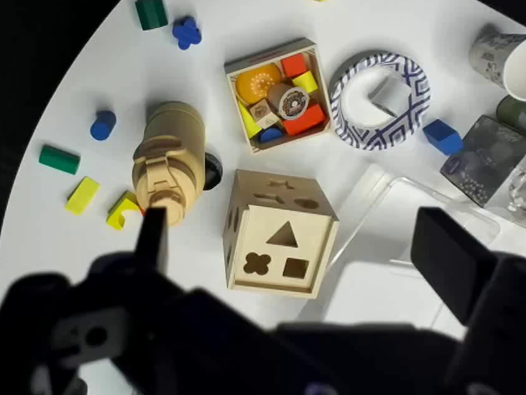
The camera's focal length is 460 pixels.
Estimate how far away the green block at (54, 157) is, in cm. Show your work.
Real size ≈ 6.2 cm
Opposite edges: (40, 152), (78, 166)
Size in pixels = √((78 − 40)² + (166 − 152)²) = 40 px
Depth = focal length × real size / size in pixels = 460 × 6.2 / 40 = 71.3 cm
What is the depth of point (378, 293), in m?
0.733
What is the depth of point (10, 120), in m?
1.459
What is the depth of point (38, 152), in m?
0.748
